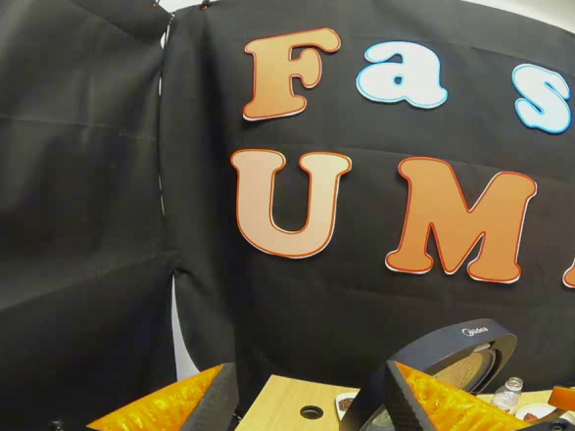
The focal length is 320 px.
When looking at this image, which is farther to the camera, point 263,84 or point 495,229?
point 263,84

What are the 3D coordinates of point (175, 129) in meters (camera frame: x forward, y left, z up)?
(0.888, 0.342, 0.302)

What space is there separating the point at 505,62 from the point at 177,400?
1009mm

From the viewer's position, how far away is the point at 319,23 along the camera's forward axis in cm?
76.0

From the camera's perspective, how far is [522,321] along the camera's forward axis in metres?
0.602

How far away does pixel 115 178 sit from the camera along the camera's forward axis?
722mm

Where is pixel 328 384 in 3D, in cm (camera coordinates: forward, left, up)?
(77.6, -11.4, -55.1)

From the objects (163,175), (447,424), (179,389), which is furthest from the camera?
(163,175)

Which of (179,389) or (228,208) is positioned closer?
(179,389)

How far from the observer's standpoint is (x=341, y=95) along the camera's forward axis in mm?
742

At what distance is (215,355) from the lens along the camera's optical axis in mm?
919

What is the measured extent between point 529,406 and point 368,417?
0.678 m

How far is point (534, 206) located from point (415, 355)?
63.2 cm

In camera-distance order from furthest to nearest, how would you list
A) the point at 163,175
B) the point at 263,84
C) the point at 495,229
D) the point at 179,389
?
the point at 163,175 > the point at 263,84 > the point at 495,229 > the point at 179,389

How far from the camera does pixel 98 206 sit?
66.2 centimetres

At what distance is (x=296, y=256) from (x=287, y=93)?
1.612 ft

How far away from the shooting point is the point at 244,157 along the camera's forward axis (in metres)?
0.835

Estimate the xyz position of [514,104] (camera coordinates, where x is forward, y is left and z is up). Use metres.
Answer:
(0.616, -0.583, 0.351)

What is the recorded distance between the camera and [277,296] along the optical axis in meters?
0.819

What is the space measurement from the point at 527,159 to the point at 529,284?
0.363 m

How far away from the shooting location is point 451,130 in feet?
2.177

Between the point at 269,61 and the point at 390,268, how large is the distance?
71.7cm

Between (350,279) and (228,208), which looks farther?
(228,208)
